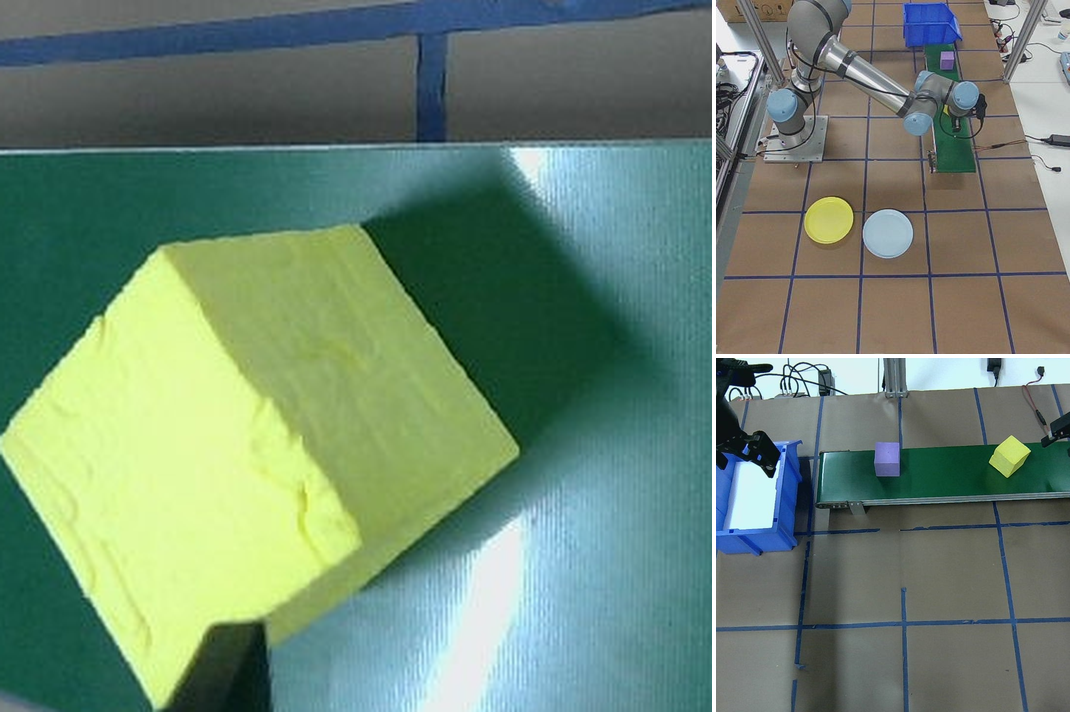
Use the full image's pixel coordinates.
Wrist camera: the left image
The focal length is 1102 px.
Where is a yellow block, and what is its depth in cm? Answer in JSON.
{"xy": [263, 448], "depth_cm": 18.8}
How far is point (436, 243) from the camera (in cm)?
23.3
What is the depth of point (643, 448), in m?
0.212
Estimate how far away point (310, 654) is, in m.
0.253
